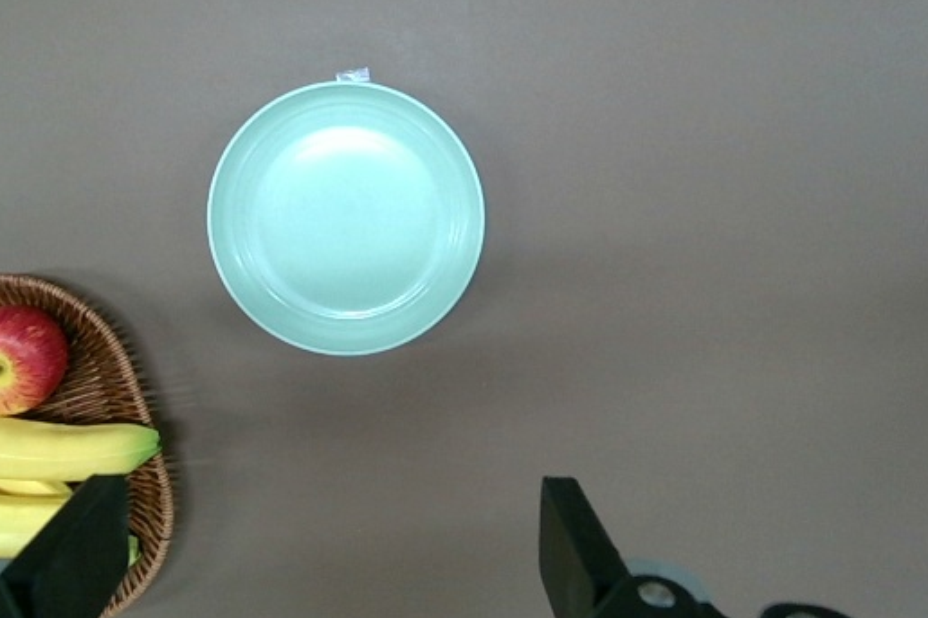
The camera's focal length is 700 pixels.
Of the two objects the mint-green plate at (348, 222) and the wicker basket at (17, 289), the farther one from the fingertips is the wicker basket.
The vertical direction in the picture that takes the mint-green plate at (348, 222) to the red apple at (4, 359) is down.
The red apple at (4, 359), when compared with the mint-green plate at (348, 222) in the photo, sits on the left.
